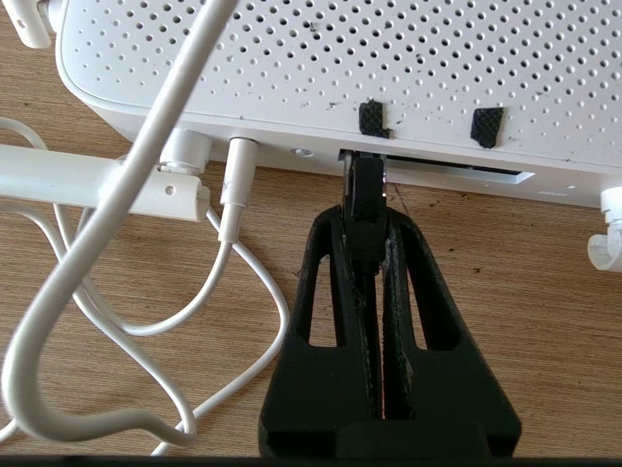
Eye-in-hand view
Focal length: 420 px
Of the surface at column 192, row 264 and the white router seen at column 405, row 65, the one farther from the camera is the surface at column 192, row 264.
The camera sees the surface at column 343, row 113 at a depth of 128 millimeters.
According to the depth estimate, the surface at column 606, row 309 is 157 millimeters from the camera.
